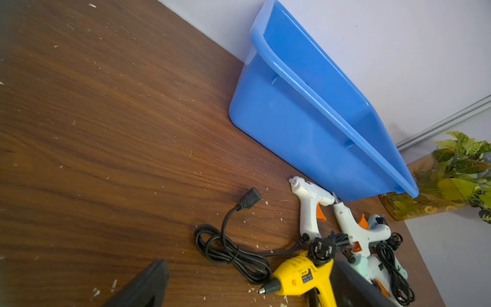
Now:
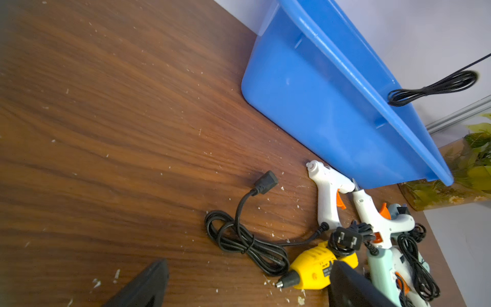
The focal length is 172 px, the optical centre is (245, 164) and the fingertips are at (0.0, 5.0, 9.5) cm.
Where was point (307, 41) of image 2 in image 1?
[281, 79]
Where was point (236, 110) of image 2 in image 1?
[224, 133]
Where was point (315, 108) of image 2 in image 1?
[294, 131]
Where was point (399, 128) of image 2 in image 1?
[365, 148]
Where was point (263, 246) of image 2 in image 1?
[247, 256]
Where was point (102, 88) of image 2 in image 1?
[105, 118]
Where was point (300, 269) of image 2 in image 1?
[281, 276]
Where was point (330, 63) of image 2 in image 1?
[302, 97]
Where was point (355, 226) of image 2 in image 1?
[333, 236]
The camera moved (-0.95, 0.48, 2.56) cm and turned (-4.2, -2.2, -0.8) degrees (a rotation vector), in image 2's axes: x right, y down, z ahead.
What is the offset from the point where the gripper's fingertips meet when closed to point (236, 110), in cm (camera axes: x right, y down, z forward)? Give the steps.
Same point in image 1: (224, 133)
Lens distortion: small, but non-square pixels can throw off triangulation
Depth ≈ 25.4 cm
Right of the camera ≈ -1.3 cm
Down from the camera ≈ -7.5 cm
Offset = (right, down, depth) − fingertips = (-1.3, -7.5, 25.4) − (0.0, 5.0, 9.5) = (-1.3, -12.5, 15.9) cm
If I closed now, would that point be between the fingertips? no
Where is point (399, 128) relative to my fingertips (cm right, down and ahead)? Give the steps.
Same point in image 1: (365, 148)
Lens distortion: small
With the camera's turn undone = (365, 148) rotated by (4.2, 2.2, 0.8) degrees = (377, 136)
Parallax in x = 377 − 399 = -22 px
Pixels from centre = 377 − 245 = 132 px
Depth = (focal length × move right − pixels from centre × move ahead) ÷ parallax = (172 × (-0.95) − 132 × 2.56) ÷ (-22) = (-163.4 − 337.92) ÷ (-22) = -501.32 ÷ (-22) = 22.8 cm
Right of the camera ≈ 20.3 cm
Down from the camera ≈ -4.6 cm
Offset = (right, down, depth) − fingertips = (20.3, -4.6, 22.8) − (0.0, 5.0, 9.5) = (20.3, -9.6, 13.3) cm
If I closed now, would that point be between the fingertips? no
